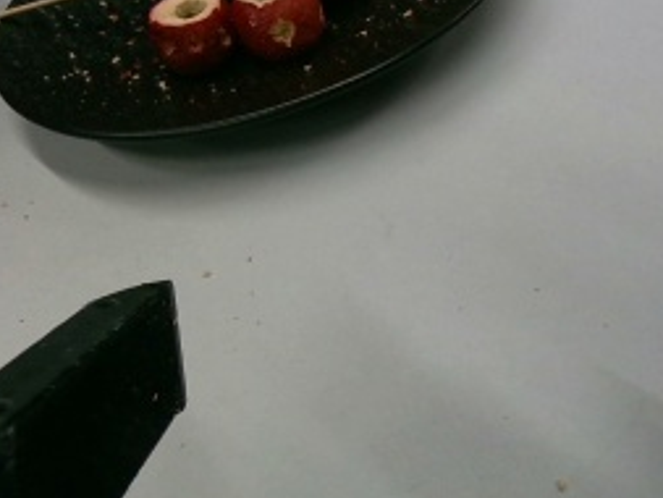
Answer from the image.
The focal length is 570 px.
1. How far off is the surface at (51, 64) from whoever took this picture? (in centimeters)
The z-distance from the camera to the surface at (51, 64) is 22.9 cm.
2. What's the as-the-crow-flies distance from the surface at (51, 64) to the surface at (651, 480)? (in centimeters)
A straight line from the surface at (51, 64) to the surface at (651, 480) would be 23.8 cm long.
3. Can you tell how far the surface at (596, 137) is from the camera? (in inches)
The surface at (596, 137) has a depth from the camera of 6.3 in.
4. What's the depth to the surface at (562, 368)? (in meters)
The depth of the surface at (562, 368) is 0.120 m.
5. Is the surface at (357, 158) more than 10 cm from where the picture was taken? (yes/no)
Yes.
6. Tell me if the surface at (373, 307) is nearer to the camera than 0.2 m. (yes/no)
Yes.
